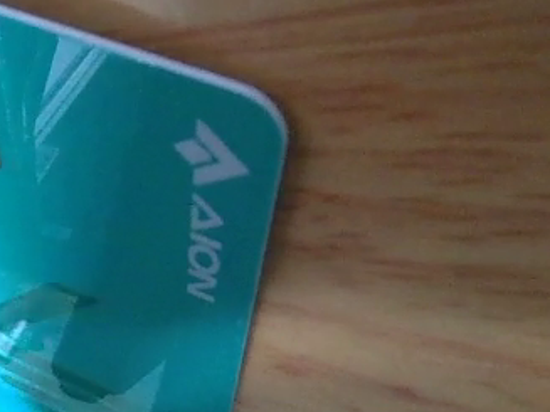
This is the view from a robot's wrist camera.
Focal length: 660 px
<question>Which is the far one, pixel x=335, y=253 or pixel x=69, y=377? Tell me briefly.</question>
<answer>Pixel x=69, y=377, by depth.</answer>
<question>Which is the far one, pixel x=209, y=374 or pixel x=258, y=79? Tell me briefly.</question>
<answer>Pixel x=209, y=374, by depth.</answer>
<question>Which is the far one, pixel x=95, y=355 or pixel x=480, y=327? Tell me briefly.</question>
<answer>Pixel x=95, y=355, by depth.</answer>
